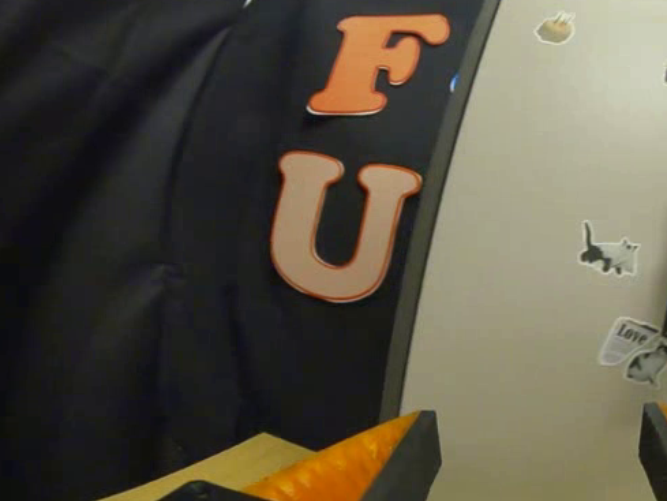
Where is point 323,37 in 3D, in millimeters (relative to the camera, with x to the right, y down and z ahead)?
(-79, -618, 1052)

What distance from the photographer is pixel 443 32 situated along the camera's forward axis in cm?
92.7

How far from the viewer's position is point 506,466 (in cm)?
34.3

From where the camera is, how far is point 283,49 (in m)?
1.079

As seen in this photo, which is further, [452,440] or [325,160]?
[325,160]

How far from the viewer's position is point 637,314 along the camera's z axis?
29.4 centimetres

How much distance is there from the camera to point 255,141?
105.6 cm

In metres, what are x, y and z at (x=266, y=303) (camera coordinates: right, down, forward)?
(-0.165, 0.139, 1.030)

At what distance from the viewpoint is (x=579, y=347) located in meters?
0.317

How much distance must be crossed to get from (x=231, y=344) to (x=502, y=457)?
0.831 m

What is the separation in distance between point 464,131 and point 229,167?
0.763 m

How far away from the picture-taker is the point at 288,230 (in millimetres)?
1001

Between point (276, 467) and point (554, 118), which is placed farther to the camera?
point (276, 467)

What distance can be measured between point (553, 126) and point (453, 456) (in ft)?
1.208

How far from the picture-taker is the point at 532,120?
353 millimetres

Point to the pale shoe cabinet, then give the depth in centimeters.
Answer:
[611, 400], 30.1 centimeters

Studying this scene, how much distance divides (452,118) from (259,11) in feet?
3.158

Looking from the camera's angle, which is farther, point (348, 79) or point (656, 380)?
point (348, 79)
